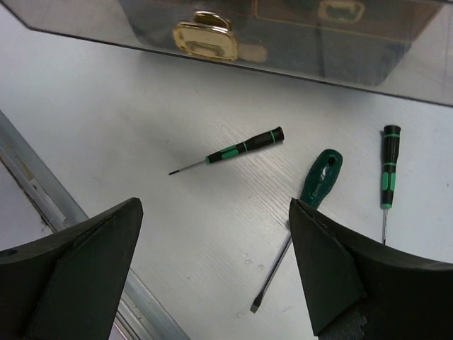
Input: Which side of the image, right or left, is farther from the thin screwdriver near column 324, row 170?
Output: left
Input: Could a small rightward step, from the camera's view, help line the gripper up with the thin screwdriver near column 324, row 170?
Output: yes
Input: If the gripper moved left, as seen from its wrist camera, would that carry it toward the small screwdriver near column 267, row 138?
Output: no
